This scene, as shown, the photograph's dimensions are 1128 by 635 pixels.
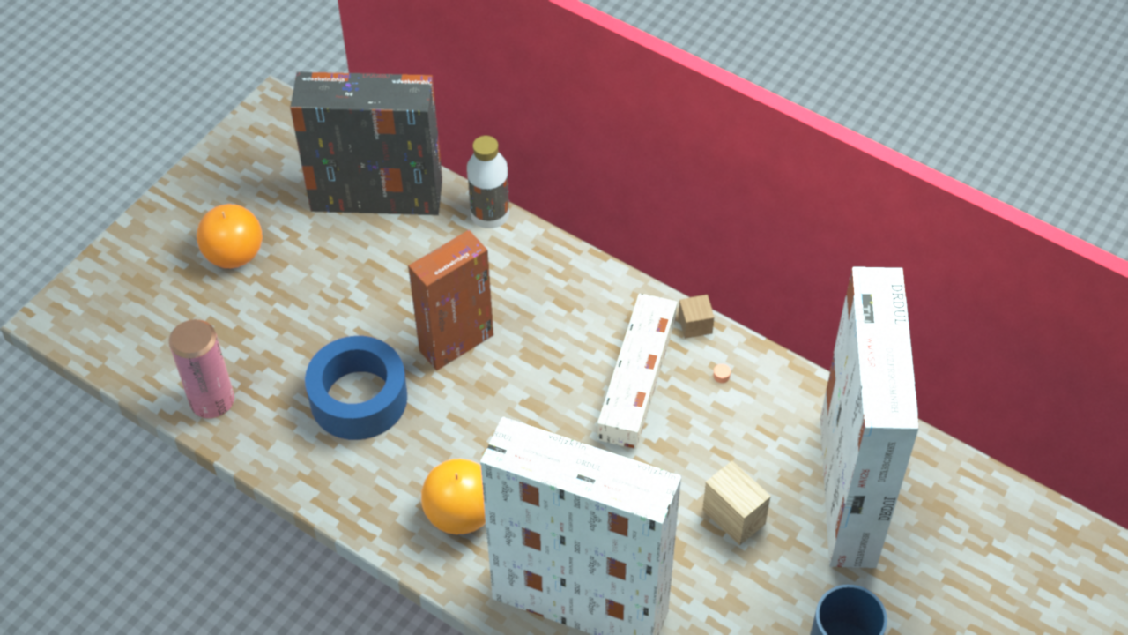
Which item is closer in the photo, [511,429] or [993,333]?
[511,429]

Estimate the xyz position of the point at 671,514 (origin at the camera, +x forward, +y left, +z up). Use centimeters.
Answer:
(164.8, -10.3, -18.9)

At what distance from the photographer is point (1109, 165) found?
314.2 cm

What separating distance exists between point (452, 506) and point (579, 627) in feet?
0.62

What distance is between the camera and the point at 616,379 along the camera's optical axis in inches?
78.87

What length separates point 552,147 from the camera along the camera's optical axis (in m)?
2.36

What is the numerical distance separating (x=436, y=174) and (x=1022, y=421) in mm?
804

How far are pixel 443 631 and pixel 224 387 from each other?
0.77 metres

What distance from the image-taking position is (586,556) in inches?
67.56

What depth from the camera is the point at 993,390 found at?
2.17m

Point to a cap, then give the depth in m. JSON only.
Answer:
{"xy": [722, 373], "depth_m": 2.040}

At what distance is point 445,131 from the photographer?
2498 millimetres

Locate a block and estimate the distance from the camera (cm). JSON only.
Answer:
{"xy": [736, 503], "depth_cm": 187.9}

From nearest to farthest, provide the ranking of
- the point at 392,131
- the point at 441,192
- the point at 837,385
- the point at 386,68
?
the point at 837,385, the point at 392,131, the point at 441,192, the point at 386,68

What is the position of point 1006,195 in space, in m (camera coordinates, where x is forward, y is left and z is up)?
(3.103, -0.800, 0.221)

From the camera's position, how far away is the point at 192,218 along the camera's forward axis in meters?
2.20

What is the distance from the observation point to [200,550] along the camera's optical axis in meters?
2.69

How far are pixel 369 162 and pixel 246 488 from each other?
0.43 metres

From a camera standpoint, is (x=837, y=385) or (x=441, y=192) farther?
(x=441, y=192)
